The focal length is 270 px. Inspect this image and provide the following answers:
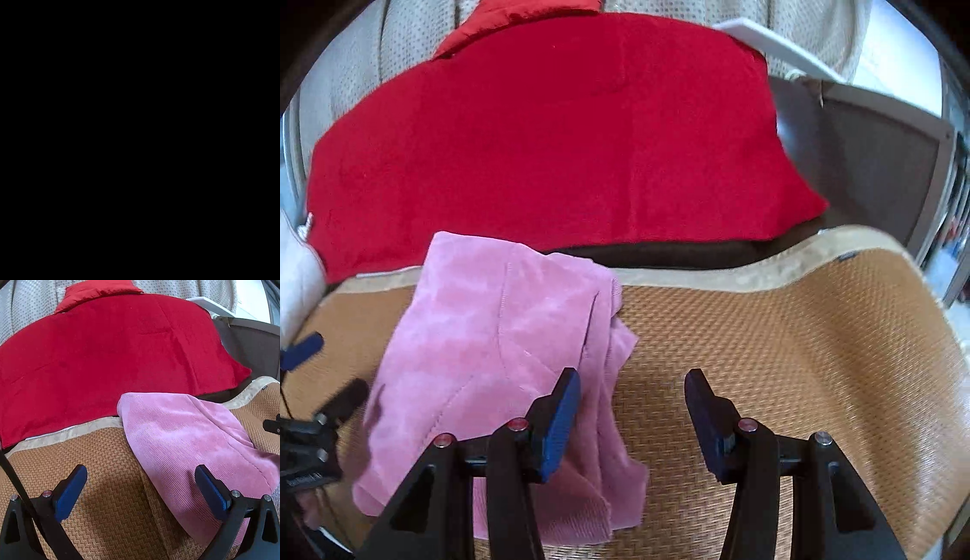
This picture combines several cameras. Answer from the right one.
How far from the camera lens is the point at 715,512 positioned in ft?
0.449

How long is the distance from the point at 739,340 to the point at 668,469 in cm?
15.5

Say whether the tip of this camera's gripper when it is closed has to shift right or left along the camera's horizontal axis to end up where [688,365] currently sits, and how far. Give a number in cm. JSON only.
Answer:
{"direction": "right", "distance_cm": 5.4}

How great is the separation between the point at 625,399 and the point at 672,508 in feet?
0.326

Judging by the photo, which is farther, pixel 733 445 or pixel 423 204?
pixel 423 204

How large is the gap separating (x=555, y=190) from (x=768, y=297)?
34.4 centimetres

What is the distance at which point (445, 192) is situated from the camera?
1.180 feet

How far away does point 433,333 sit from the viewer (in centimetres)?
15.4

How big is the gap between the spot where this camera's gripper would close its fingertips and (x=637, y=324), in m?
0.147

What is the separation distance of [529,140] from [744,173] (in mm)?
364

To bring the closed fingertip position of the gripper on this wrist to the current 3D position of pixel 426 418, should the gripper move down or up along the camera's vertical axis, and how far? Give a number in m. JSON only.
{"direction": "down", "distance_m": 0.031}

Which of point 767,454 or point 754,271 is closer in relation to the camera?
point 767,454

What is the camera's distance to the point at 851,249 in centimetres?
27.2

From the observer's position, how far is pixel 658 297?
31.4 centimetres

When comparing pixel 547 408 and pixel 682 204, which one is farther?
pixel 682 204

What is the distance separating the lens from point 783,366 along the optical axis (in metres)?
0.236

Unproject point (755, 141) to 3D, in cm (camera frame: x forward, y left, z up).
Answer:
(37.7, -22.9, 29.2)

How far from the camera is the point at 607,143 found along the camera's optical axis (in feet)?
1.166

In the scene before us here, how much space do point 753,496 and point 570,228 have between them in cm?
37.9

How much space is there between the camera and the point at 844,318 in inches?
9.74

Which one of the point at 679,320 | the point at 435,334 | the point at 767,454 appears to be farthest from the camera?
the point at 679,320

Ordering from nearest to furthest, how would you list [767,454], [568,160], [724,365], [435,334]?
[767,454]
[435,334]
[724,365]
[568,160]

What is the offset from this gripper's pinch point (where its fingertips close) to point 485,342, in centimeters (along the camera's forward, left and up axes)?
(2.3, 9.4, 1.1)

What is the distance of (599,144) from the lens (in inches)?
14.00

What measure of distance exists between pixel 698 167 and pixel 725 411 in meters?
0.391

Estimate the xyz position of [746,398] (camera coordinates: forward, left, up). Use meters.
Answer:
(0.209, -0.105, -0.085)

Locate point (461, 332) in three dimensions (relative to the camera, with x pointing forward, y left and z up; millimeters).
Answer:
(156, 116, -21)
